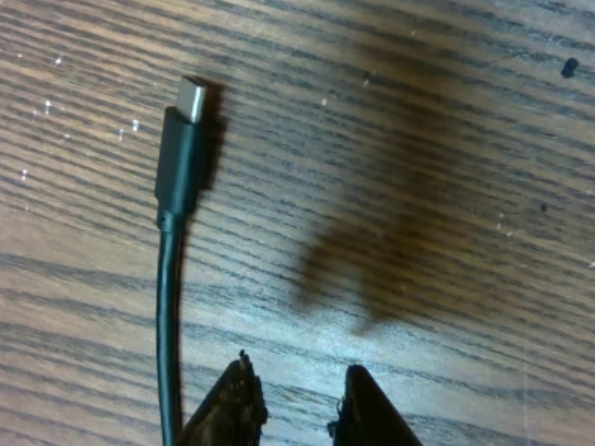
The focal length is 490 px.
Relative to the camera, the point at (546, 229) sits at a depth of 9.6 cm.
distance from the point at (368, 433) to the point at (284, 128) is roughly 6.1 cm
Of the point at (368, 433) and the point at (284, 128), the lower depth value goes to the point at (368, 433).
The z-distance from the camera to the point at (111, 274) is 12.3 cm.
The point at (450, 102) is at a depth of 9.2 cm.
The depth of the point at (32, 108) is 11.3 cm.
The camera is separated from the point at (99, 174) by 11.5 cm.
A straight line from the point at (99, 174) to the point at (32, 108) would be 2.2 cm long.
